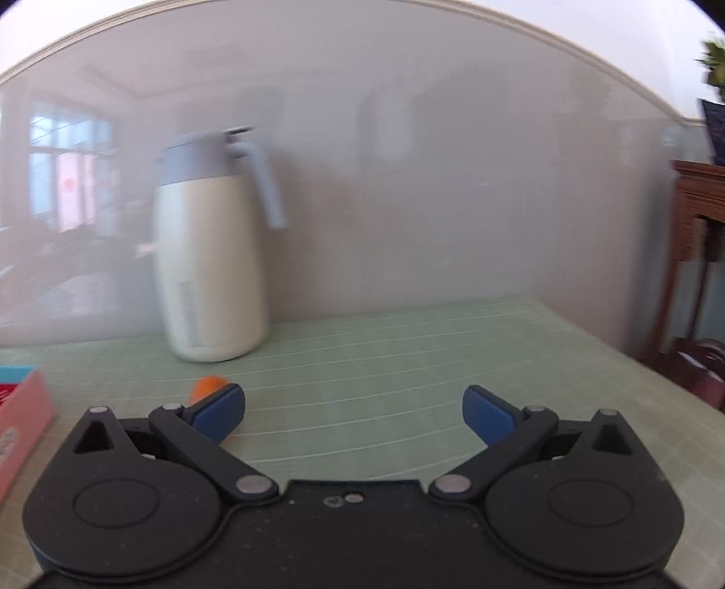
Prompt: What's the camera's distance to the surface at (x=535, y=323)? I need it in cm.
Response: about 44.9 cm

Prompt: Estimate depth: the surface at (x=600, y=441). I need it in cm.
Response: about 6.9 cm

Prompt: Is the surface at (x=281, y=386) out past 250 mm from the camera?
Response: yep

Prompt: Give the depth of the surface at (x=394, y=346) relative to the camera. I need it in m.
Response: about 0.399 m

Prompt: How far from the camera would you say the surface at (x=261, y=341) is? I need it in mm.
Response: about 404 mm

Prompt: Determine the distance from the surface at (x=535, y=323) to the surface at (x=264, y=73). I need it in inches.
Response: about 21.1 in

